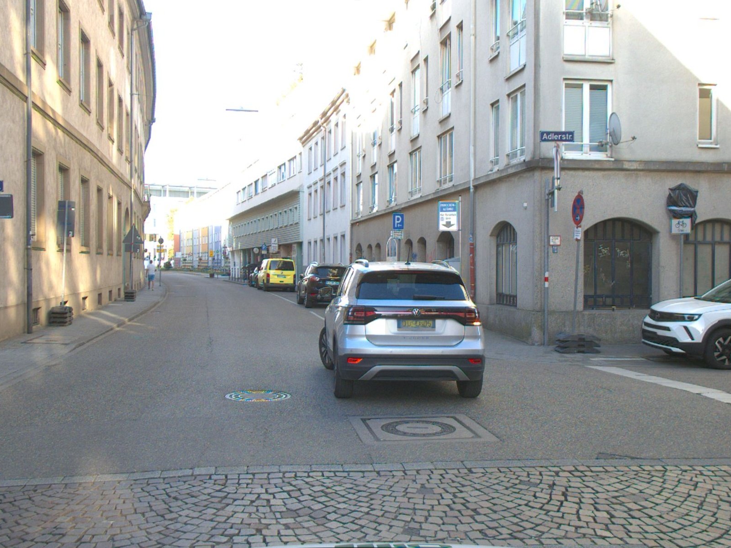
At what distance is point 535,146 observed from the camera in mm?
15406

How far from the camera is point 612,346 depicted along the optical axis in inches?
589

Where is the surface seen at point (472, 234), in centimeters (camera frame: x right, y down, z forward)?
(276, -97, 1905)

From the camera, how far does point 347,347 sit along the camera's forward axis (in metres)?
8.04

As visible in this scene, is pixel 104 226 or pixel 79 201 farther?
pixel 104 226

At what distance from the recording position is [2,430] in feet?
23.1

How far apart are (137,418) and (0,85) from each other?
9.76m

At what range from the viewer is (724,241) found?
1618 centimetres

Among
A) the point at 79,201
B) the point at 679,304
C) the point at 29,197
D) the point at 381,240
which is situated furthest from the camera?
the point at 381,240

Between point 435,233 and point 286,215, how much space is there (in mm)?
35054

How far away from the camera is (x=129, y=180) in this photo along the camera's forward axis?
34.7 meters

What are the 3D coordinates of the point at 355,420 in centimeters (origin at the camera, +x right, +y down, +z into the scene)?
(-10, 141, 747)

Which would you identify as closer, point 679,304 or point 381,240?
point 679,304

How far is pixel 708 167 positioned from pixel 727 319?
4475 millimetres

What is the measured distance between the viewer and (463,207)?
64.7 feet

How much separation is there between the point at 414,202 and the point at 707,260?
10498mm

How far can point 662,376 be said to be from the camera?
11.1m

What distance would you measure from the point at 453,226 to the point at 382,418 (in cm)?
1228

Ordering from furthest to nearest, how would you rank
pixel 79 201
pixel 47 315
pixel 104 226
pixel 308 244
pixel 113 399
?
pixel 308 244 > pixel 104 226 > pixel 79 201 > pixel 47 315 > pixel 113 399

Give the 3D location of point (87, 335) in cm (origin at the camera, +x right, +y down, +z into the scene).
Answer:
(-621, 130, 1640)

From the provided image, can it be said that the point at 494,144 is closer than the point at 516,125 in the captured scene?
No

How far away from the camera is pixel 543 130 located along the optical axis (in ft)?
45.1

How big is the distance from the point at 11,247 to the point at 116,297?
15.3 m
